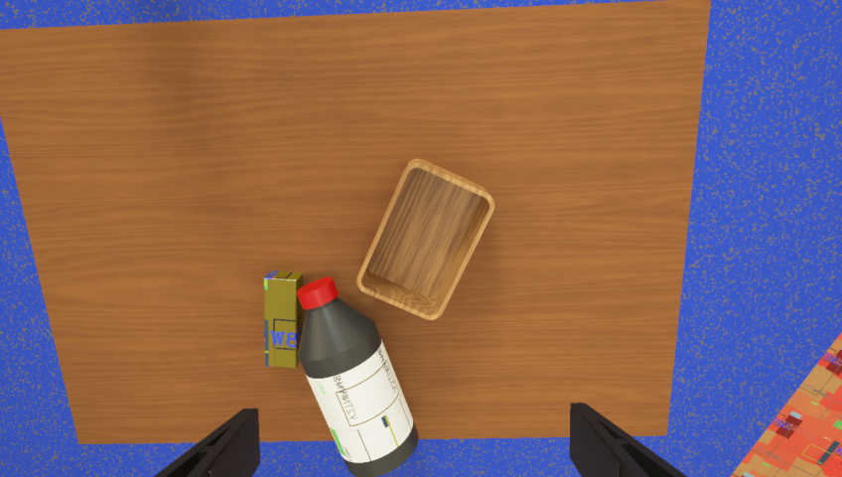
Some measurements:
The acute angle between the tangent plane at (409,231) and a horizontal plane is 0 degrees.
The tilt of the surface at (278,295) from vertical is 90 degrees.
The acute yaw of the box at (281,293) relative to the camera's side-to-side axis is 86 degrees.
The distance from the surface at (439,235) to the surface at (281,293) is 13.8 centimetres.
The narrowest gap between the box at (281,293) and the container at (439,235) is 5.3 centimetres.
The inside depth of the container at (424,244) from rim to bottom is 3.8 centimetres.
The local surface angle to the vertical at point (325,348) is 57 degrees.
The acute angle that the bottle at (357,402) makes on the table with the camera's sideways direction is 71 degrees.
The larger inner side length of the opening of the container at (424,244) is 10.1 centimetres.
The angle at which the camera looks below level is 76 degrees.
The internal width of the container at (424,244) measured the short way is 6.4 centimetres.
